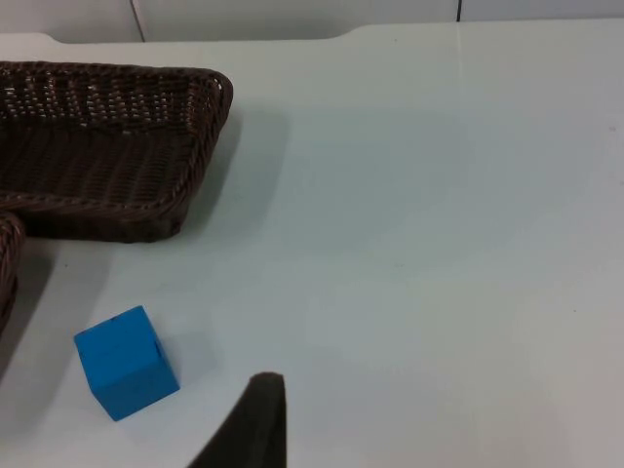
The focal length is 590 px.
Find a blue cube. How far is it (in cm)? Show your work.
Pixel: (125, 362)
Opposite edges: (104, 321), (144, 406)
Span in the image = √((144 − 104)² + (406 − 321)²) = 94 px
True span ≈ 6.6 cm
Depth = focal length × true span / span in the image = 590 × 6.6 / 94 = 41.4 cm
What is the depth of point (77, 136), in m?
0.605
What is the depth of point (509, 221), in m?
0.506
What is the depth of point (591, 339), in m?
0.430
